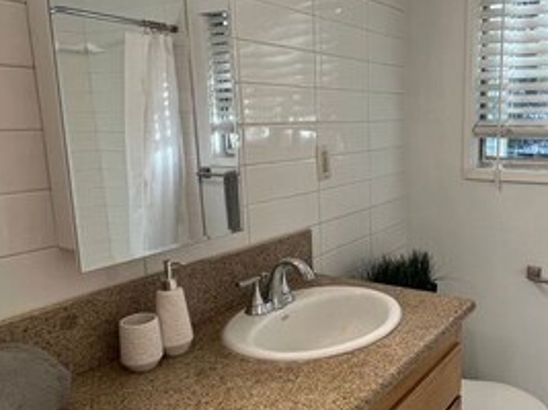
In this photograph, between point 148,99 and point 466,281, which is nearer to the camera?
point 148,99

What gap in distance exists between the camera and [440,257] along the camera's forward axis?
2009mm

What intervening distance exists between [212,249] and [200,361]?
327 millimetres

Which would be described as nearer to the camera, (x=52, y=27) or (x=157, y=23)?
(x=52, y=27)

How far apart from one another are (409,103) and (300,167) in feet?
2.30

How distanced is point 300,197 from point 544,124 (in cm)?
94

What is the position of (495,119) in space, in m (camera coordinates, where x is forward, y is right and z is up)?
(1.84, 0.84, 0.32)

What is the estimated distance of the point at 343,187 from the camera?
1.75 metres

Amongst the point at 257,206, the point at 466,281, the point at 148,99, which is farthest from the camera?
the point at 466,281

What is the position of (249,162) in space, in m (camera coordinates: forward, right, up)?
(1.43, -0.04, 0.11)

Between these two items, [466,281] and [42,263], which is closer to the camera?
[42,263]

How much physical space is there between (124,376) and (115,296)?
0.53ft

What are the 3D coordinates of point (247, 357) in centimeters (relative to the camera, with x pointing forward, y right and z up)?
(111, -4, -32)

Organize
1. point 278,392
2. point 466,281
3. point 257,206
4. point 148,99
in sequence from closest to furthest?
point 278,392 → point 148,99 → point 257,206 → point 466,281

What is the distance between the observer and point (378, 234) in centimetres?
194

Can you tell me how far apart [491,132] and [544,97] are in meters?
0.23

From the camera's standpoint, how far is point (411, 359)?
1.02m

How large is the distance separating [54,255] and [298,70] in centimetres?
82

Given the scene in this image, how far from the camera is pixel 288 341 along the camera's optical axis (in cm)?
133

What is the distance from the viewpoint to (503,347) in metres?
1.90

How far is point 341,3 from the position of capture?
1690 mm

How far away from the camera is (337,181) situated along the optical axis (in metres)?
1.72

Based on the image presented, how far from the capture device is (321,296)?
1.39 metres
